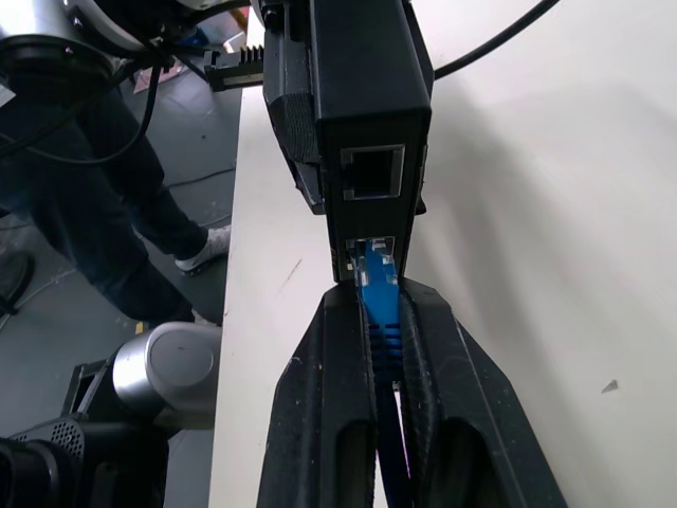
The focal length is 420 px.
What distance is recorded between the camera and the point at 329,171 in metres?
0.079

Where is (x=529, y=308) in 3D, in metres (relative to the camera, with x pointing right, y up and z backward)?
(0.087, -0.024, -0.184)

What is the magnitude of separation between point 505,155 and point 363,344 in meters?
0.209

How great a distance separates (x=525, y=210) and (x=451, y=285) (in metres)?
0.058

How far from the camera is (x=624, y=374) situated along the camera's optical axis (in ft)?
0.514

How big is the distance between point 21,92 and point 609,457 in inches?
13.67

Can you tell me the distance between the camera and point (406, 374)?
7.2 cm

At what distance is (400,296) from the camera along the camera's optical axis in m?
0.083

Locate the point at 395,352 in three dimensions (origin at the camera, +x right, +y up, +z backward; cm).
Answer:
(1.2, -1.9, -8.0)

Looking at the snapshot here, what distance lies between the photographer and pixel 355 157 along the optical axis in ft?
0.253

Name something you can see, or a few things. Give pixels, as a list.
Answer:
- blue Ethernet cable [379, 300]

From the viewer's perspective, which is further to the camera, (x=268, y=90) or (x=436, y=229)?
(x=436, y=229)

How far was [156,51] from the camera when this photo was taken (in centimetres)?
25.8

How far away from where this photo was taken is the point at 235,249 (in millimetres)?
272

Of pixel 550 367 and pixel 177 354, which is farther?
pixel 177 354

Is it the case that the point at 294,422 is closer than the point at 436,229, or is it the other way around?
the point at 294,422

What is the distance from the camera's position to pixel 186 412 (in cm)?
38.2

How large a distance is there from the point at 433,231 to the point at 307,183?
0.426ft
